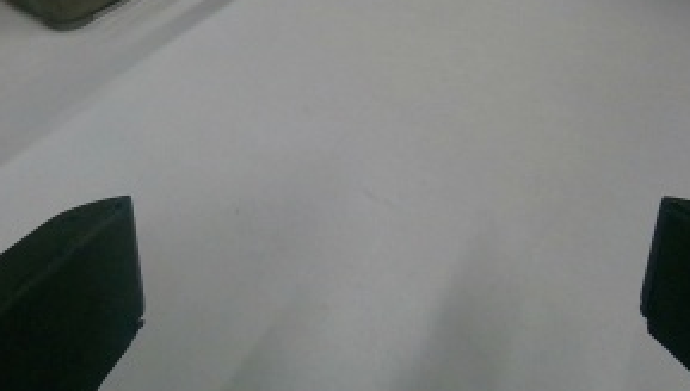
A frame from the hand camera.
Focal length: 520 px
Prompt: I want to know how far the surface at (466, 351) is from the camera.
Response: I'd estimate 14.2 centimeters.

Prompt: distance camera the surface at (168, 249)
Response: Around 14.7 centimeters.

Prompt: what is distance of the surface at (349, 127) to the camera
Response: About 18.8 centimeters from the camera.

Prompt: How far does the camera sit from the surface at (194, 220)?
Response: Its depth is about 15.4 centimeters.

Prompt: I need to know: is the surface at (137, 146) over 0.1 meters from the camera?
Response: yes

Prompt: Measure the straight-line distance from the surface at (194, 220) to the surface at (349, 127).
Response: roughly 6.6 centimeters

